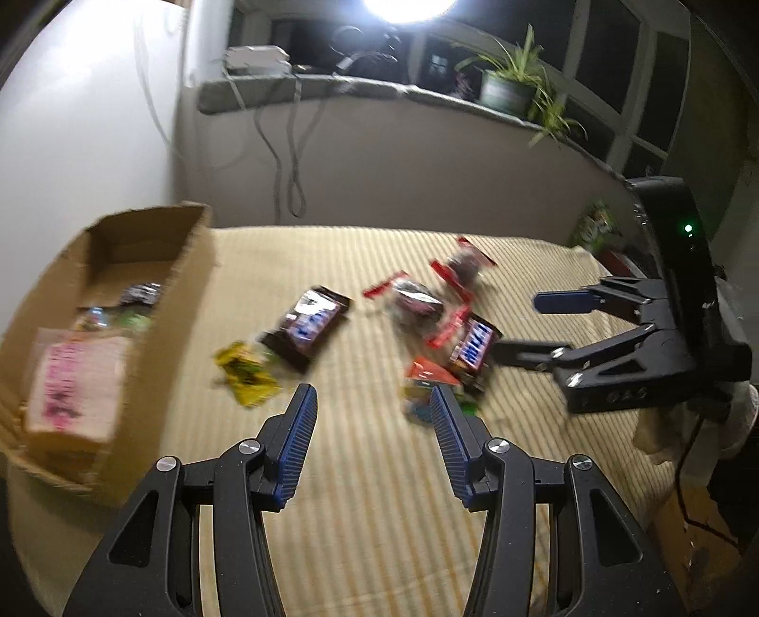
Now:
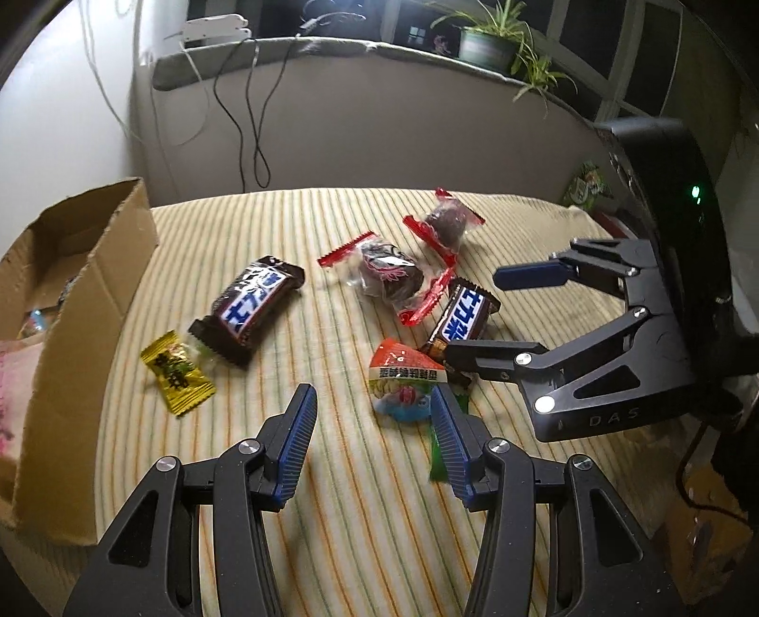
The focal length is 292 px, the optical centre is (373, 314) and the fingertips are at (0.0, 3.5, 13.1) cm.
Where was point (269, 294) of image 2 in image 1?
[326, 317]
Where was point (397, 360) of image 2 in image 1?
[425, 374]
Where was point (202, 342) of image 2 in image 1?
[271, 350]
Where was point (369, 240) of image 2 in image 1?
[401, 278]
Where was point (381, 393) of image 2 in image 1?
[412, 398]
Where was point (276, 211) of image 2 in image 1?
[322, 246]
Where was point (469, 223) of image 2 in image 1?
[483, 267]
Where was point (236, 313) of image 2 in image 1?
[300, 329]
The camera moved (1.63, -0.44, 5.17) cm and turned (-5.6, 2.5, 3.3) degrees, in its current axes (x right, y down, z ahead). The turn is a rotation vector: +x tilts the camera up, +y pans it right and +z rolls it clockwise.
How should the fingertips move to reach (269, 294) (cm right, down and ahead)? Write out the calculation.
Same point in image 1: (326, 317)
Lens distortion: too large to triangulate
Depth ≈ 16.6 cm
Right of the camera ≈ -6.2 cm
Down from the camera ≈ -1.2 cm
From the fingertips = (right, down, depth) - fingertips = (-6.2, -1.2, 16.6) - (0.0, 3.5, 13.1) = (-6.2, -4.7, 3.5) cm
Between the fingers? no
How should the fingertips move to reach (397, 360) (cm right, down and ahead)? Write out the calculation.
Same point in image 1: (425, 374)
Lens distortion: small
Corrected for the turn = (425, 374) rotated by (5.6, -2.5, -3.3) degrees = (414, 342)
Shift in y = 342 - 360 = -18 px
Pixels from centre = 342 - 314 = 28 px
Depth = (focal length × move down - pixels from centre × move ahead) / shift = (292 × (-0.44) - 28 × 5.17) / (-18) = (-128.48 - 144.76) / (-18) = -273.24 / (-18) = 15.2 cm
Right of the camera = (x - centre x) × depth / focal length = (397 - 373) × 15.2 / 292 = 1.2 cm
Down from the camera = (y - centre y) × depth / focal length = (360 - 314) × 15.2 / 292 = 2.4 cm
From the fingertips = (right, down, depth) - fingertips = (1.2, 2.4, 15.2) - (0.0, 3.5, 13.1) = (1.2, -1.1, 2.1) cm
Between the fingers? no
